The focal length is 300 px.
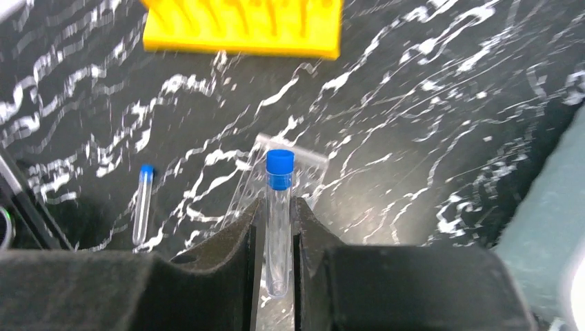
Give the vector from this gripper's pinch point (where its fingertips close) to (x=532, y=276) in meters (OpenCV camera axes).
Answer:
(0.169, 0.056, 0.050)

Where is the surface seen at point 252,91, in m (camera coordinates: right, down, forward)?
(-0.046, -0.089, 0.345)

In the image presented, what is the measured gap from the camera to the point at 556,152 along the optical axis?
29.0cm

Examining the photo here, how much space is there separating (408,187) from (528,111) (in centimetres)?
15.2

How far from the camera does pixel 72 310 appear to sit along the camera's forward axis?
0.029m

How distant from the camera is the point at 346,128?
1.070 feet

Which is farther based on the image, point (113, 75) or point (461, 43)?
point (113, 75)

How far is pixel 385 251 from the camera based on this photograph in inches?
1.32

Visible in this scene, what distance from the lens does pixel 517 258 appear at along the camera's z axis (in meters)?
0.233

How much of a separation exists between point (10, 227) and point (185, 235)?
7.56 inches

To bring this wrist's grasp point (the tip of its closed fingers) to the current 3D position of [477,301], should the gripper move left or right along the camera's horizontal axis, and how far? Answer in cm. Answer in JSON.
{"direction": "right", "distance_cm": 2.6}

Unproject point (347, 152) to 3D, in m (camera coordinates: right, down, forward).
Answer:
(0.058, -0.018, 0.321)

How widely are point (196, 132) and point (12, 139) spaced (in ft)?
0.769

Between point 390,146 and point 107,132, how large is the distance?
1.072 ft

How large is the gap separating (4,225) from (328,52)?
1.318ft

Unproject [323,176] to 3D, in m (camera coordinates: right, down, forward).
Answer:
(0.032, 0.008, 0.318)

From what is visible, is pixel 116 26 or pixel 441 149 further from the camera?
pixel 116 26

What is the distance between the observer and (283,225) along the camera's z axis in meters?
0.150

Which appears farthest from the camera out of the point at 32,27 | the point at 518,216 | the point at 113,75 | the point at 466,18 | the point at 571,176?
the point at 32,27

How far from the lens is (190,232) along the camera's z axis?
1.050 feet

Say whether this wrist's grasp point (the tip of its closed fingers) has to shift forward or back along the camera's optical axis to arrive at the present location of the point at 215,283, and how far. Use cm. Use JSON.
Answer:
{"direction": "back", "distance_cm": 10.1}

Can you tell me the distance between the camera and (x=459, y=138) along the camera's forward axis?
1.027ft

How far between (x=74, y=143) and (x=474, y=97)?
18.13 inches

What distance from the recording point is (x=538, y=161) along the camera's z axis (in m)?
0.301

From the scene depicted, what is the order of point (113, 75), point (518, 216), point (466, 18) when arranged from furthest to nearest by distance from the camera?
1. point (113, 75)
2. point (466, 18)
3. point (518, 216)

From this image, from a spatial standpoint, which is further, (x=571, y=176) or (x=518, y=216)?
(x=518, y=216)

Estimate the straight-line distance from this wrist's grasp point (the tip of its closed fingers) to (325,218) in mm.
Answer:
167
